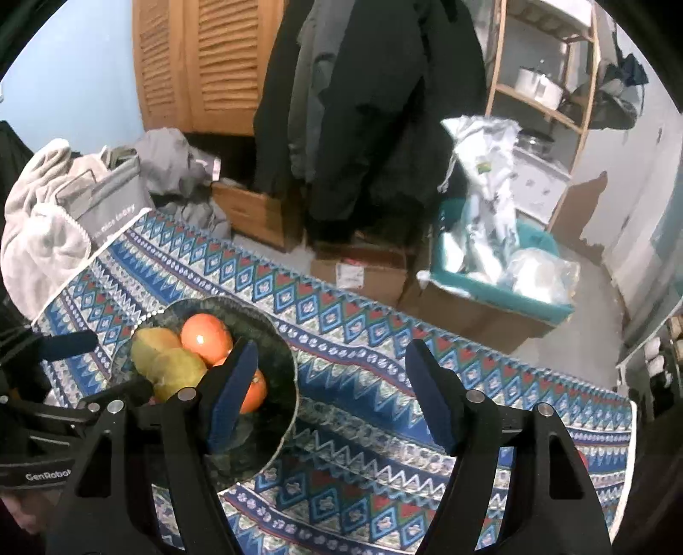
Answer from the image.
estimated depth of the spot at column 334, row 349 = 31.5 cm
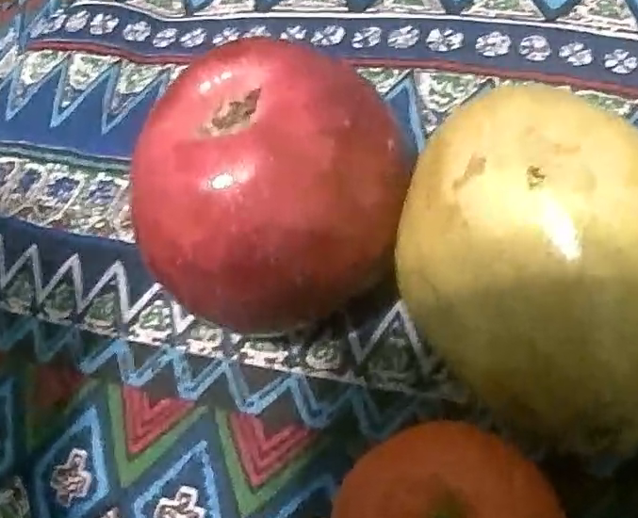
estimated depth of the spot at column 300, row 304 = 12.4 cm
